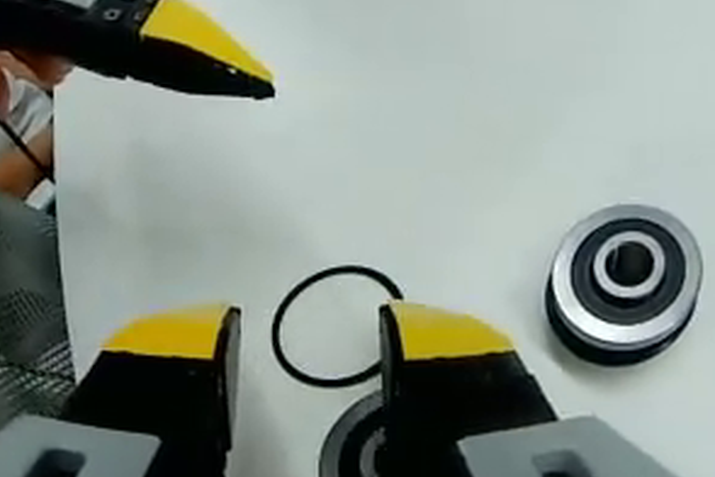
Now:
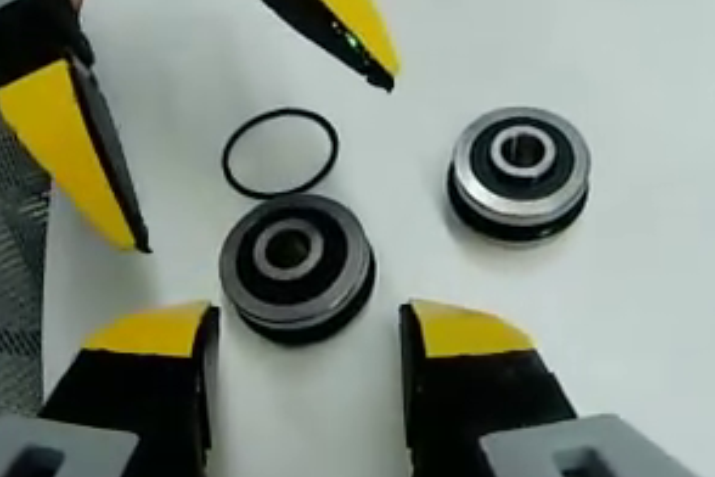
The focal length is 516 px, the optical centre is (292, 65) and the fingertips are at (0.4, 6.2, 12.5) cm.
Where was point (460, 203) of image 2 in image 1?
[565, 331]
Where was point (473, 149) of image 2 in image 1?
[573, 268]
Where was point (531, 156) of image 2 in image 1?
[640, 270]
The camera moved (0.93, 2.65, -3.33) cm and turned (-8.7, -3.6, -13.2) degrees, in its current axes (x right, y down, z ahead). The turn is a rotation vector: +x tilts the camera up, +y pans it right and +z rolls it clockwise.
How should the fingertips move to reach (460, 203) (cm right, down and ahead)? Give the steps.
Same point in image 1: (565, 331)
Lens distortion: too large to triangulate
Depth ~ 13.8 cm
Right of the camera ~ 4.8 cm
Down from the camera ~ 3.9 cm
Offset = (right, down, depth) - fingertips = (4.8, 3.9, 13.8) - (0.4, 6.2, 12.5) = (4.4, -2.3, 1.3) cm
Between the fingers? no
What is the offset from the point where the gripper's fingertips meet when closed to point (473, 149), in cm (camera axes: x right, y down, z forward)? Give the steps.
Same point in image 1: (573, 268)
Lens distortion: too large to triangulate
Depth ~ 14.5 cm
Right of the camera ~ 5.3 cm
Down from the camera ~ 2.5 cm
Offset = (right, down, depth) - fingertips = (5.3, 2.5, 14.5) - (0.4, 6.2, 12.5) = (4.9, -3.7, 2.0) cm
Between the fingers? no
